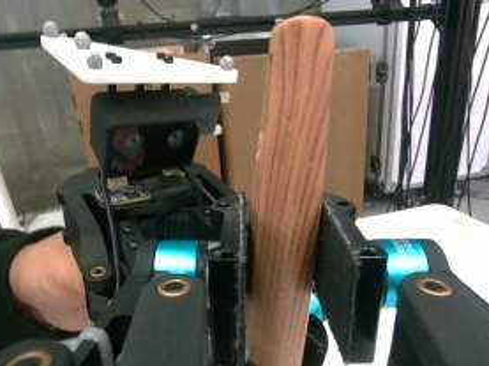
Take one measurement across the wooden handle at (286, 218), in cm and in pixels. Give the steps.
Physical size ~ 1.5 cm
Endpoints: (251, 215), (316, 221)
Apparent size = sqrt((316 - 251)**2 + (221 - 215)**2) = 65 px
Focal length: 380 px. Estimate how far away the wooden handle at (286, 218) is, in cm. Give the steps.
Depth = focal length * physical size / apparent size = 380 * 1.5 / 65 = 8.8 cm
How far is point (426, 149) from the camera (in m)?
1.42
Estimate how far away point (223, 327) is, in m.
0.08
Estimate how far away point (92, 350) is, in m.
0.06
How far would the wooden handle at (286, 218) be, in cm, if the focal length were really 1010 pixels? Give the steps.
Depth = focal length * physical size / apparent size = 1010 * 1.5 / 65 = 23.3 cm
